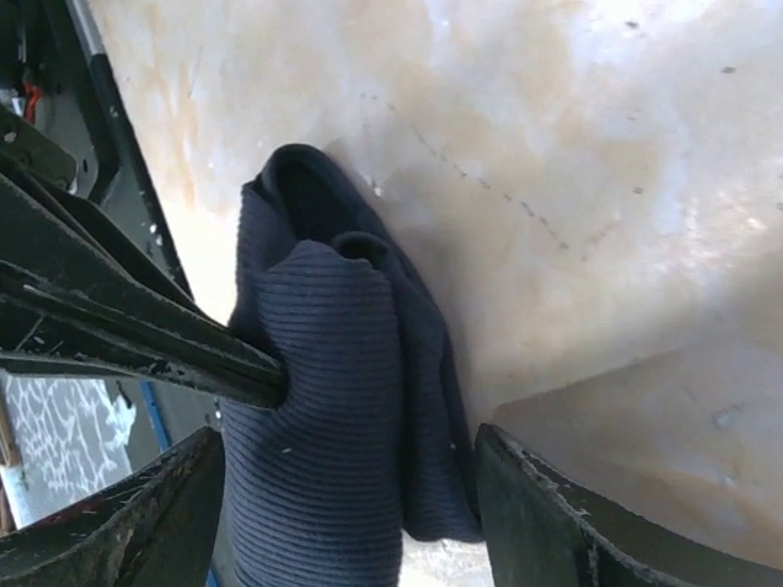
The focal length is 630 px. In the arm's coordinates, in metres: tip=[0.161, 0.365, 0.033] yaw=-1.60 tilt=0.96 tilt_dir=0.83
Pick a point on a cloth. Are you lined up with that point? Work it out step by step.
Cloth: at (349, 461)
Going straight down, the gripper lands at: (352, 439)
Offset right in the picture ≈ 0.006 m
Offset up in the picture ≈ -0.001 m
Picture right, in the arm's axes = (cos(yaw), sin(yaw)) = (cos(-1.60), sin(-1.60)) = (-0.029, -1.000)
Picture up, in the arm's axes = (-sin(yaw), cos(yaw)) = (1.000, -0.029)
Move = offset right × picture right + offset up × picture up = 0.006 × (-0.029, -1.000) + (-0.001) × (1.000, -0.029) = (-0.001, -0.006) m
New position = tip + move = (0.161, 0.365) + (-0.001, -0.006) = (0.160, 0.359) m
Length of the move = √((-0.001)² + (-0.006)²) = 0.006 m
Lined up (within 0.02 m)? 0.006 < 0.02, so yes
